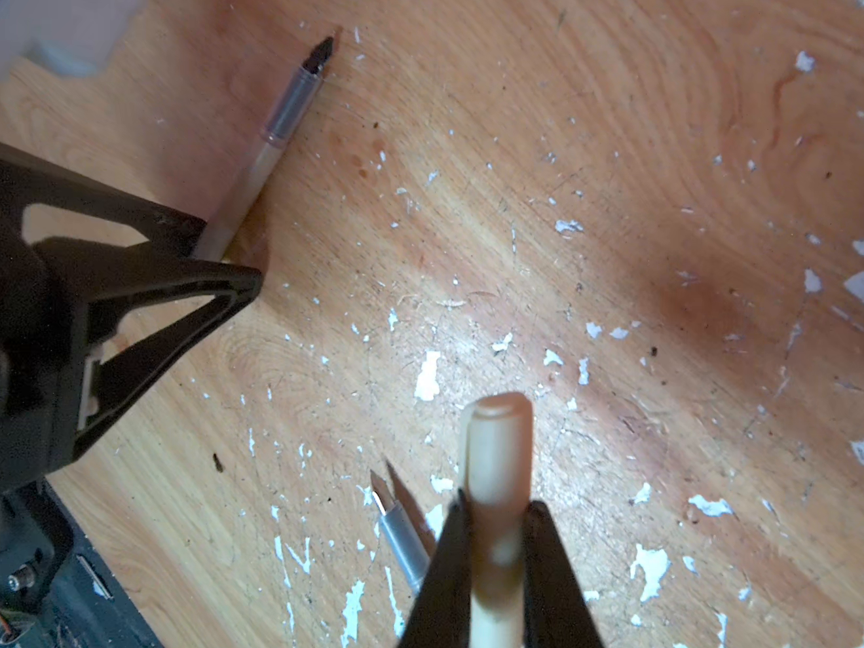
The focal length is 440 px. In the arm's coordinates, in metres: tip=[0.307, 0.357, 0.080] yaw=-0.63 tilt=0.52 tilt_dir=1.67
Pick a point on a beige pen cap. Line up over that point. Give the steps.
Beige pen cap: at (497, 424)
Going straight down, the gripper lands at: (493, 525)
Gap right in the image ~ 0.004 m
Gap up in the image ~ 0.025 m
Image right, in the arm's axes = (cos(yaw), sin(yaw)) = (cos(-0.63), sin(-0.63)) = (0.808, -0.589)
Image up, in the arm's axes = (-sin(yaw), cos(yaw)) = (0.589, 0.808)
Move = gap right * image right + gap up * image up = 0.004 * (0.808, -0.589) + 0.025 * (0.589, 0.808) = (0.018, 0.018) m
New position = tip + move = (0.307, 0.357) + (0.018, 0.018) = (0.325, 0.375) m
Length of the move = sqrt(0.018**2 + 0.018**2) = 0.025 m
Lined up before moving (within 0.02 m)? 0.025 >= 0.02, so no
